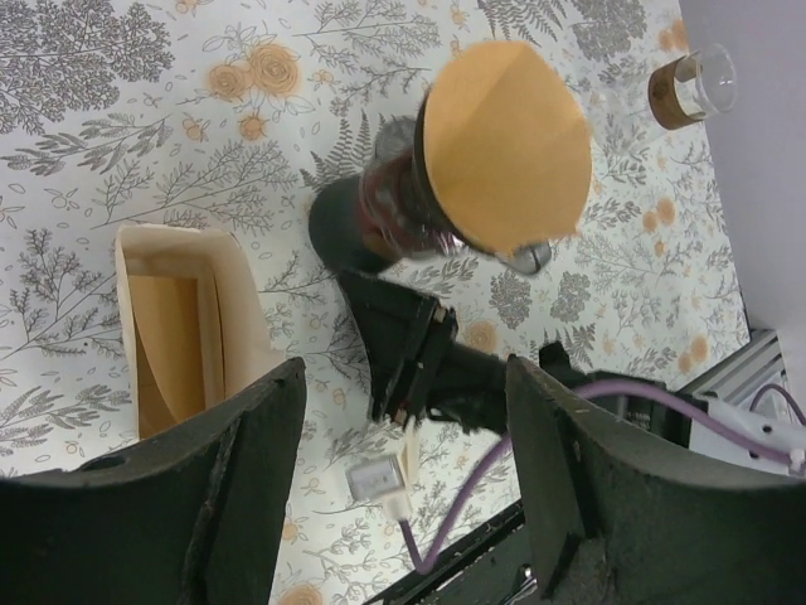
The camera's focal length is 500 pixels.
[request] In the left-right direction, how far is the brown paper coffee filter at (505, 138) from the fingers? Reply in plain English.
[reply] For the fingers to line up with the brown paper coffee filter at (505, 138), the hand should shift 51 mm right.
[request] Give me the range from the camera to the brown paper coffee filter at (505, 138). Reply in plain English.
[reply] The scene depth at the brown paper coffee filter at (505, 138) is 251 mm.
